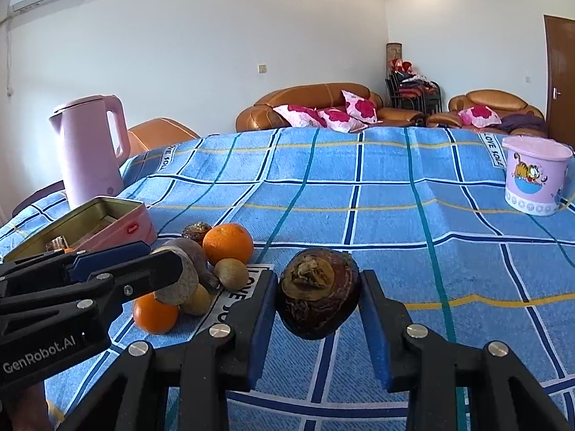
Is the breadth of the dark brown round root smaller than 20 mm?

No.

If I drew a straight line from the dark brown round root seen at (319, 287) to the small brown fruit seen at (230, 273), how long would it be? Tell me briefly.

I get 125 mm.

